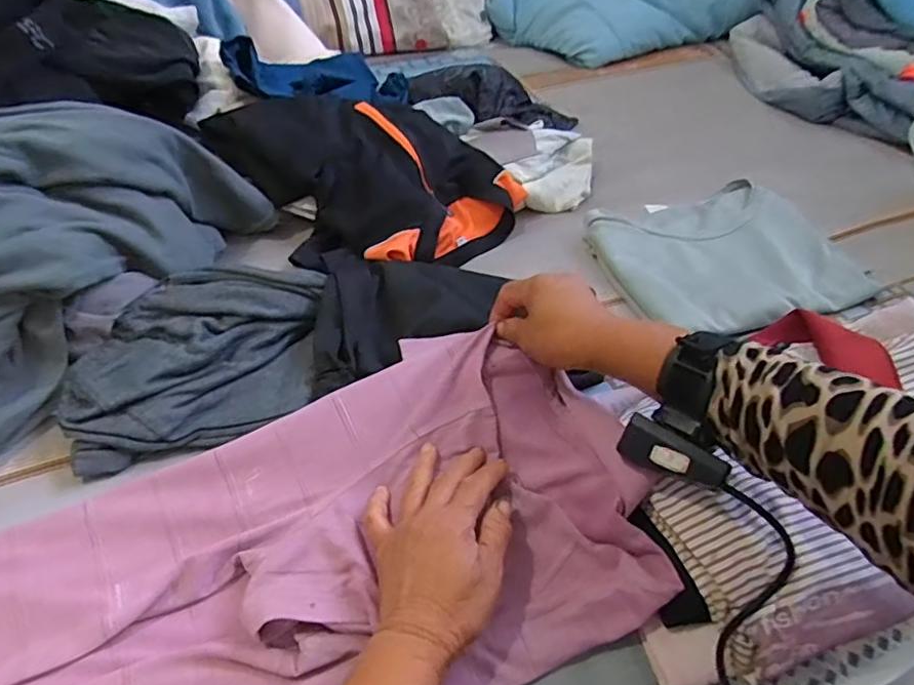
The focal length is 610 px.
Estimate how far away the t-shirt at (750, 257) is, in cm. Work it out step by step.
Edges: (586, 224), (879, 291)
True size ≈ 33.3 cm
Size in the image = √((879 - 586)² + (291 - 224)²) = 301 px
Distance = focal length · true size / size in the image = 610 · 33.3 / 301 = 67.5 cm
